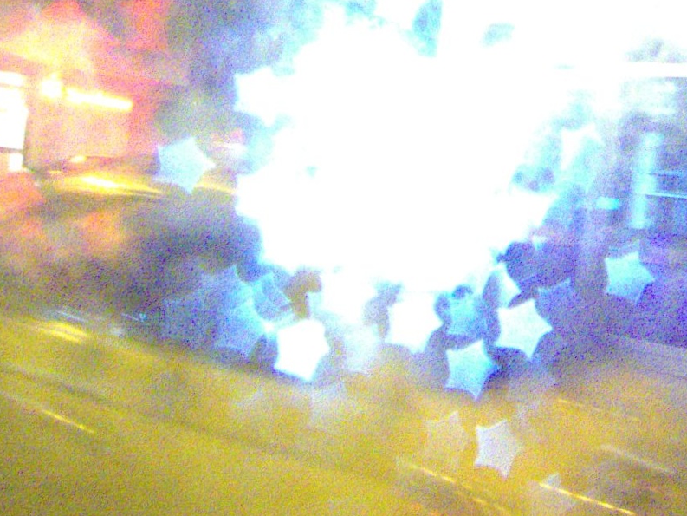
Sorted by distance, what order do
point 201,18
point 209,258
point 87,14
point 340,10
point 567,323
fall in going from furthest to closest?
1. point 201,18
2. point 340,10
3. point 87,14
4. point 567,323
5. point 209,258

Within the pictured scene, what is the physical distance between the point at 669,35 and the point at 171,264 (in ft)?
18.0

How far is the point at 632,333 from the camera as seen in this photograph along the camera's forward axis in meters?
2.62

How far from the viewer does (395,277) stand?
6.84ft

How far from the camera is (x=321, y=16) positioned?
9.20 metres

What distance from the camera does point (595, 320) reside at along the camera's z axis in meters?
2.61

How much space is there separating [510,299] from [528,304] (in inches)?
3.0

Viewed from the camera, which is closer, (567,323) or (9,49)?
(567,323)

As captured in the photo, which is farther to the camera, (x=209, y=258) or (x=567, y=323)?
(x=567, y=323)

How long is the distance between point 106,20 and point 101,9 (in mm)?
77

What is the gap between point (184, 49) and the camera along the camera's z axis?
2488cm

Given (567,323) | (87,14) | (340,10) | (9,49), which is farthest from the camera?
(9,49)

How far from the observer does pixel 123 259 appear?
2603mm

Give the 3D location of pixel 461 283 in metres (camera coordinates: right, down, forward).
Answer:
(0.30, 0.06, 2.18)

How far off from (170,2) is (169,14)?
31 cm

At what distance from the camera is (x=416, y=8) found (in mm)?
8549

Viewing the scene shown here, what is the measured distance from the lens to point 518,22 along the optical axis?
297 inches

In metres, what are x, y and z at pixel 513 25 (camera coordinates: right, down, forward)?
(1.54, -2.04, 7.59)

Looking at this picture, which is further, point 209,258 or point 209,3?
point 209,3

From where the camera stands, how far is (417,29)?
8216mm

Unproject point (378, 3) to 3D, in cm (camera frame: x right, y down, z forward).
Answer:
(36, -244, 856)

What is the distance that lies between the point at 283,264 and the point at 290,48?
7747 mm

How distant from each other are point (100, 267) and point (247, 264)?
68 cm
